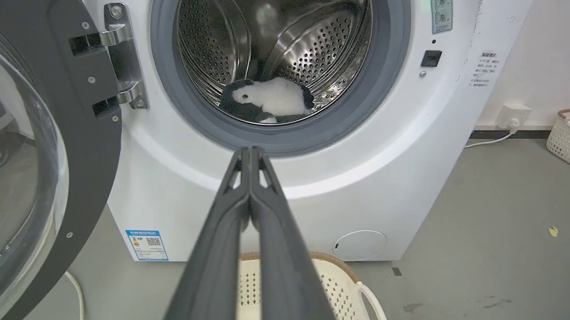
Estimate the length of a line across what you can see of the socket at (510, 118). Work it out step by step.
Actual span ≈ 10.3 cm
Endpoints: (506, 128), (518, 103)
Apparent span = √((518 − 506)² + (128 − 103)²) = 28 px
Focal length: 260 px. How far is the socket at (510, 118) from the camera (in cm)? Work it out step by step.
Distance = focal length × actual span / apparent span = 260 × 10.3 / 28 = 95.6 cm
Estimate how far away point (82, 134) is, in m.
0.297
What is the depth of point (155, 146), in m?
0.422
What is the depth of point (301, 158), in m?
0.443
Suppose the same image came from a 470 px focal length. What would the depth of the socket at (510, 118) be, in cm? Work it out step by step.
Distance = focal length × actual span / apparent span = 470 × 10.3 / 28 = 172.9 cm
